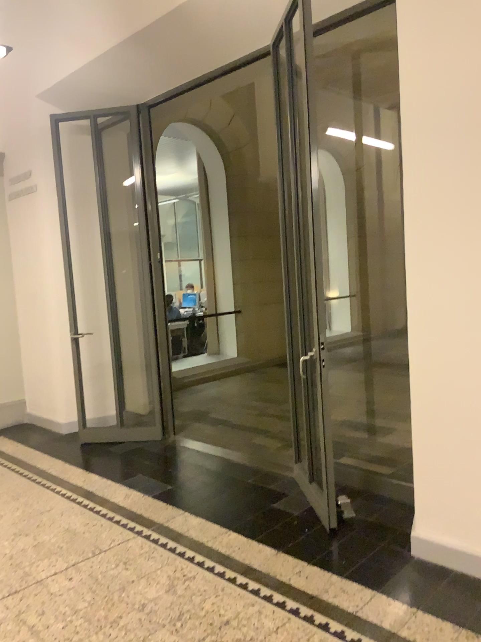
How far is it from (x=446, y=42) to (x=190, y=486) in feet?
10.3

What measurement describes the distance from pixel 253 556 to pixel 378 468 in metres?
1.43

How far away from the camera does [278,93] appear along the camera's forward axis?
3.69 m

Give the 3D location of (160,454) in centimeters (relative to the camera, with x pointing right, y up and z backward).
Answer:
(-68, -120, -457)

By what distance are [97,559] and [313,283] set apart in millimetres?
1934

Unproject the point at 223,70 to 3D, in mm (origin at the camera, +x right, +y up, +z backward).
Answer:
(-129, 1904, -4164)

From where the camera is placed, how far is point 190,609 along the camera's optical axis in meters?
2.44

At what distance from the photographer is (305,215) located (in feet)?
9.79

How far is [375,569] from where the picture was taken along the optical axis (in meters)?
2.67

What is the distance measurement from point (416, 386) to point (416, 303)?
0.42 m

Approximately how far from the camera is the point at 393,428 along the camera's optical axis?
4.79 m

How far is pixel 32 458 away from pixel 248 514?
7.26 feet

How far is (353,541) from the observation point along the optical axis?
2941mm

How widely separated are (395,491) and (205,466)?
1.48 m

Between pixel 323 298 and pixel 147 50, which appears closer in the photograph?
pixel 323 298

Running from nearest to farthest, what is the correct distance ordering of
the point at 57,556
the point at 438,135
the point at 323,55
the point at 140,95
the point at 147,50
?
the point at 438,135 → the point at 57,556 → the point at 323,55 → the point at 147,50 → the point at 140,95

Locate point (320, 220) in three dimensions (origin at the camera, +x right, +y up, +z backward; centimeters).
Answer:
(45, 52, -298)

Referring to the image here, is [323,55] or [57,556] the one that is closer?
[57,556]

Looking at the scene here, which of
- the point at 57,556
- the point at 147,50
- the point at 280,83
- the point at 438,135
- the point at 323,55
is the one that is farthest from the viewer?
the point at 147,50

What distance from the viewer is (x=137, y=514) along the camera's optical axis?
3447 millimetres

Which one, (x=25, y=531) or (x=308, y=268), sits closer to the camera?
(x=308, y=268)

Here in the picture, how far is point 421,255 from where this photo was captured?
2.62m

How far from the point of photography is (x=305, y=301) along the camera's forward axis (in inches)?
121
